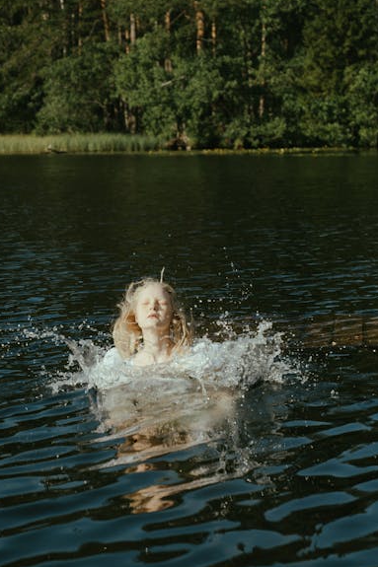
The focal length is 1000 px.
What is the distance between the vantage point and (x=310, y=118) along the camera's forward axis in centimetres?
6585

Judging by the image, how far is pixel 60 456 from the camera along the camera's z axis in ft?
26.1

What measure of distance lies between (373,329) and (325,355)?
124 centimetres

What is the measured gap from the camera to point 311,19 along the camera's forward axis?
71.0m

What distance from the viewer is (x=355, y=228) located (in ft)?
80.1

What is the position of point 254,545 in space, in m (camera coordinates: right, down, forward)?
(0.39, 1.57, 6.03)

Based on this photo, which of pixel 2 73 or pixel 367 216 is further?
pixel 2 73

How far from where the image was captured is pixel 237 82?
213 ft

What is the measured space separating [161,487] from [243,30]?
63.0m

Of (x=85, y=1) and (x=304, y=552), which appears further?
(x=85, y=1)

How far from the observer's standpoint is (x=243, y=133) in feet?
213

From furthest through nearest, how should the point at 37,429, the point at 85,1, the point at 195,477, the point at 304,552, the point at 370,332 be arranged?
the point at 85,1
the point at 370,332
the point at 37,429
the point at 195,477
the point at 304,552

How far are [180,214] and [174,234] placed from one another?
175 inches

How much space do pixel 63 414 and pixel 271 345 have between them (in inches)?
135

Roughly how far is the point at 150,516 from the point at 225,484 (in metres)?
0.73

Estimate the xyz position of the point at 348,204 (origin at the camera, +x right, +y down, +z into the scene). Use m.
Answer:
(4.84, -2.39, 30.32)

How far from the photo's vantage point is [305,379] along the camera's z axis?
10.3m

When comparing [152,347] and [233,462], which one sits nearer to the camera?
[233,462]

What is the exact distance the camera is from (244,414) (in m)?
8.95

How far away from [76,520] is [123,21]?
68.8m

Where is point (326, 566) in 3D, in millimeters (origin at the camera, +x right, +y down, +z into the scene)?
(779, 1609, 5718)

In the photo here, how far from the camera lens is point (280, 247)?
839 inches

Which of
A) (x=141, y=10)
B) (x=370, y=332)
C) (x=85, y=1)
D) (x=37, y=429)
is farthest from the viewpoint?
(x=85, y=1)
